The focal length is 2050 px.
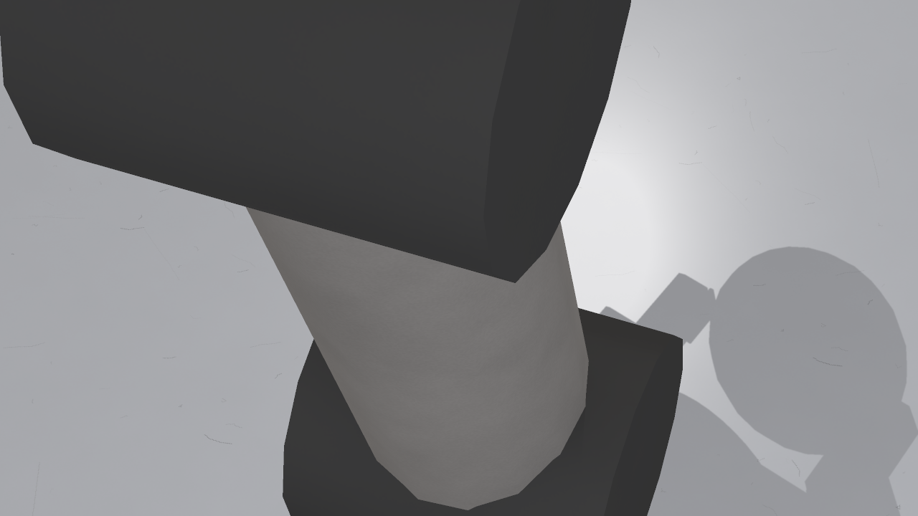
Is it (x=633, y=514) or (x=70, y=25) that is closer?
(x=70, y=25)

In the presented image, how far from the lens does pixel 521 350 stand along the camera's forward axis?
0.51 m

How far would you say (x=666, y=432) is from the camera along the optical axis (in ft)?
2.18

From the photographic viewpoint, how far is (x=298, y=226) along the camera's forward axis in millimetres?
434

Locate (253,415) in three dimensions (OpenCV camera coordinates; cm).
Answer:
(-8.5, 6.5, 85.1)

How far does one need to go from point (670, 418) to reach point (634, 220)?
10.66 inches

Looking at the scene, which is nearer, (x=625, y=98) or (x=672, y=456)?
(x=672, y=456)

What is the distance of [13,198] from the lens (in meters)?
0.94

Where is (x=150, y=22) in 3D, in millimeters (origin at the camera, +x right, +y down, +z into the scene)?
(-57, -43, 375)

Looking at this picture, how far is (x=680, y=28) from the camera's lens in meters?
1.02

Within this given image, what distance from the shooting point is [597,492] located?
58.8 centimetres

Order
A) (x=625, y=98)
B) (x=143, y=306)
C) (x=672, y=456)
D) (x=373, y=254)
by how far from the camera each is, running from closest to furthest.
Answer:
(x=373, y=254)
(x=672, y=456)
(x=143, y=306)
(x=625, y=98)

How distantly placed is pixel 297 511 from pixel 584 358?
10.9cm

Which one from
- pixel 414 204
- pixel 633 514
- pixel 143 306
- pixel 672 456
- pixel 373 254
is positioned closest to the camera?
pixel 414 204

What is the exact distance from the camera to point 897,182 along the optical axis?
94.1 centimetres

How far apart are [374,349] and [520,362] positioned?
0.148 feet

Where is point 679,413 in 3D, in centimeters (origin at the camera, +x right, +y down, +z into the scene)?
(9.2, 6.4, 84.9)

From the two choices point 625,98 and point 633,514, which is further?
point 625,98

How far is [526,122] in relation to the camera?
14.99 inches

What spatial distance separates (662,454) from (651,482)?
11 millimetres

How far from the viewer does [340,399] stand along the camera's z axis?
1.996 ft

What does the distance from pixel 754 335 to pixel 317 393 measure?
31.7cm
